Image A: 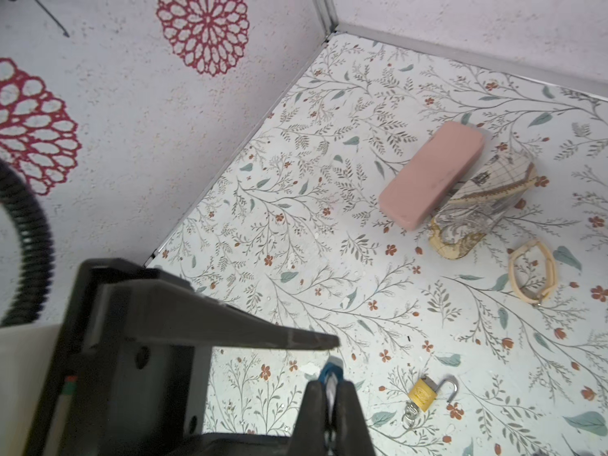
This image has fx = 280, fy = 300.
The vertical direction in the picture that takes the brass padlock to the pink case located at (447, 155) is up.
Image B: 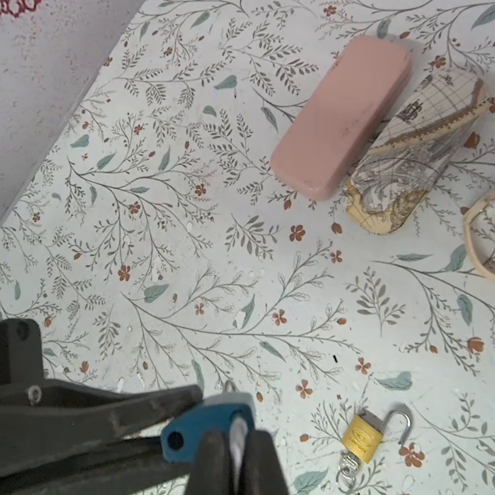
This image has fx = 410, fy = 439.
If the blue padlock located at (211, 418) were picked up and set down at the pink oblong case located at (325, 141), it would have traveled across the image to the right.
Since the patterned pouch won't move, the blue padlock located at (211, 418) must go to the right in the image to meet it.
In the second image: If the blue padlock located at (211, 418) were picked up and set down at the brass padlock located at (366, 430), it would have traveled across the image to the right.
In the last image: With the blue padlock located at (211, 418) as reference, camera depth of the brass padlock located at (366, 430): farther.
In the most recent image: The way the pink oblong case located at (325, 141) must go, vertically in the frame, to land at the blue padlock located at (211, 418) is down.
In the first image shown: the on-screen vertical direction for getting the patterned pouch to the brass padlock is down
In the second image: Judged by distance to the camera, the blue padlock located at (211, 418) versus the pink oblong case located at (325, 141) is closer.
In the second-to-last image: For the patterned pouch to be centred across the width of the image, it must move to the left.
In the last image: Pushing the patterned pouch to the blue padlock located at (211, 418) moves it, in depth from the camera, closer
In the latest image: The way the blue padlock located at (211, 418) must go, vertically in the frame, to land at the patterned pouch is up.
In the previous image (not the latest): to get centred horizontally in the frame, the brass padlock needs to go left.
